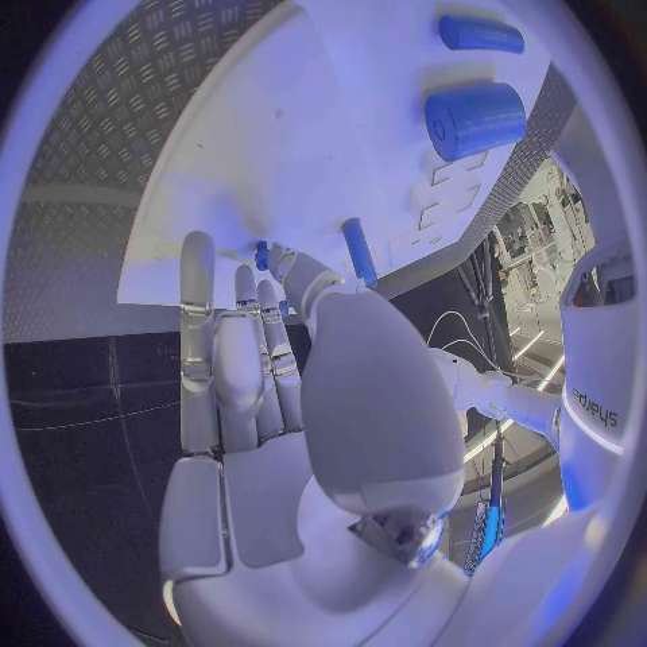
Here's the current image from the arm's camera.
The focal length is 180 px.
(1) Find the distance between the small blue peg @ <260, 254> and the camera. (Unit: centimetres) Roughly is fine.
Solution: 12 cm, roughly.
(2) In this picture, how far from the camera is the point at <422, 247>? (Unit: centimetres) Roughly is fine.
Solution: The depth is 27 cm.
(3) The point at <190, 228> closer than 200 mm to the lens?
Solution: Yes.
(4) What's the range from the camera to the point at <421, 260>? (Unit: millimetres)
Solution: About 365 mm from the camera.
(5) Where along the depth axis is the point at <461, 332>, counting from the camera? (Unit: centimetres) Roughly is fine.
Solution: That's 63 cm.
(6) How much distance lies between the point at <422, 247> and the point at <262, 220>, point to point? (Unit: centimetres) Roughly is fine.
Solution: roughly 27 cm
